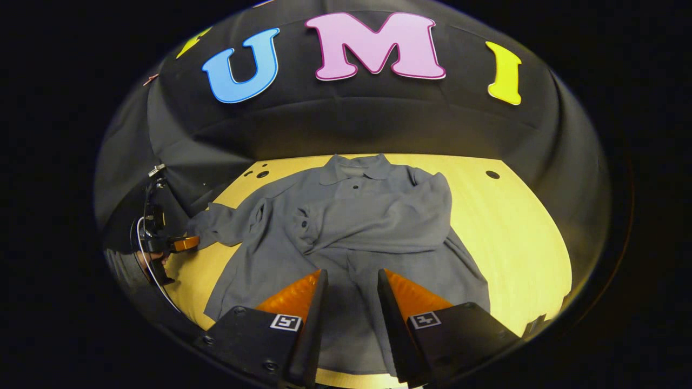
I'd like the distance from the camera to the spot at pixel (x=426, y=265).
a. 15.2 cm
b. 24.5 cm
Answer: b. 24.5 cm
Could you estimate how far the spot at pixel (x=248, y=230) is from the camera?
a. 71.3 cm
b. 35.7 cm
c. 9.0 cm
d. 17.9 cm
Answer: b. 35.7 cm
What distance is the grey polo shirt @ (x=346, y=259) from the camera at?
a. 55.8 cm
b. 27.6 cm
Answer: b. 27.6 cm
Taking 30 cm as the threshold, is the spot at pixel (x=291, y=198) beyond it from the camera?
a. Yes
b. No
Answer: a. Yes
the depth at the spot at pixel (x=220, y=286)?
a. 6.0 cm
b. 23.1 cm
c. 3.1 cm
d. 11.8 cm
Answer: b. 23.1 cm
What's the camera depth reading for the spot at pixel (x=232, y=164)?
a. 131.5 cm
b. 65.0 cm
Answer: b. 65.0 cm
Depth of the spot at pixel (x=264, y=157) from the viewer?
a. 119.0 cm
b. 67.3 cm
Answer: b. 67.3 cm
